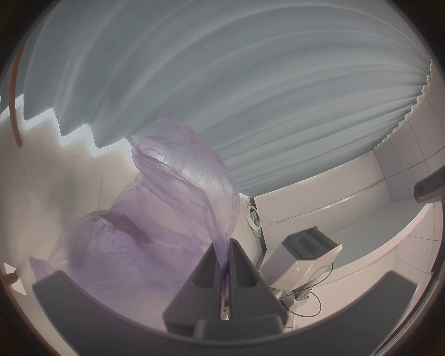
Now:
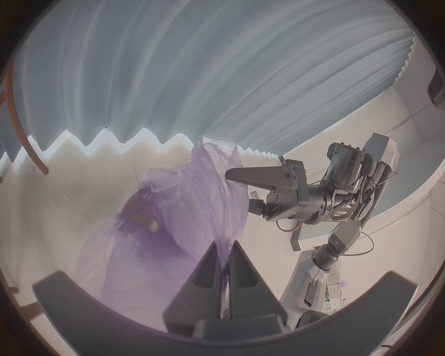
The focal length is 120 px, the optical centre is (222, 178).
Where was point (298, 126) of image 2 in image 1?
[274, 176]
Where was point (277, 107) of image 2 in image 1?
[258, 157]
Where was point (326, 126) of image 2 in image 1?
[299, 180]
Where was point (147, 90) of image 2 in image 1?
[139, 106]
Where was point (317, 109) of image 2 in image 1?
[294, 165]
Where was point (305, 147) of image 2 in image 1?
[276, 195]
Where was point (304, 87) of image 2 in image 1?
[288, 145]
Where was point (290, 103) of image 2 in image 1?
[272, 156]
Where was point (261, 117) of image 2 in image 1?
[241, 162]
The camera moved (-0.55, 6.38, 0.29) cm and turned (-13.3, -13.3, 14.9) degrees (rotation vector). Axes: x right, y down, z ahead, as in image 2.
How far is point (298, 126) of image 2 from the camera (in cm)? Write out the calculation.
In image 1: (274, 176)
Lens distortion: too large to triangulate
Depth ≈ 102.5 cm
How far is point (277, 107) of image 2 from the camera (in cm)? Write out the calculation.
In image 1: (258, 157)
Lens distortion: too large to triangulate
Depth ≈ 66.2 cm
